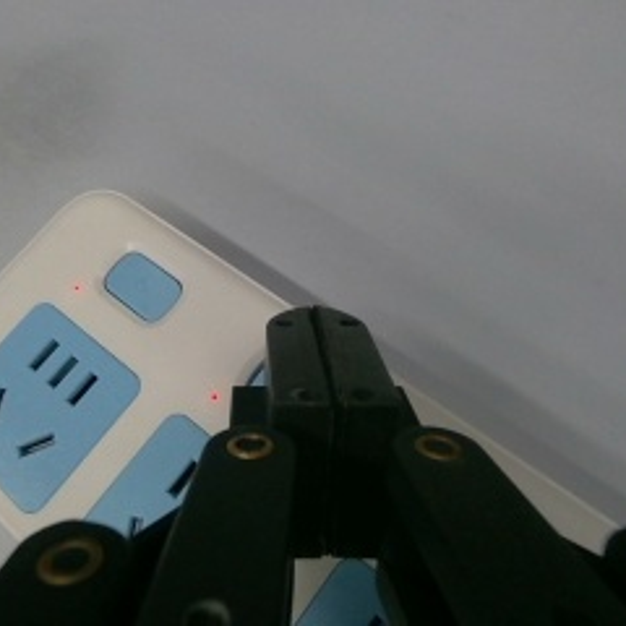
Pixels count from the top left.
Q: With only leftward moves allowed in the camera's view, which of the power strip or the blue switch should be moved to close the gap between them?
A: the blue switch
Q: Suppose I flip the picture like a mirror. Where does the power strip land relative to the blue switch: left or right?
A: right
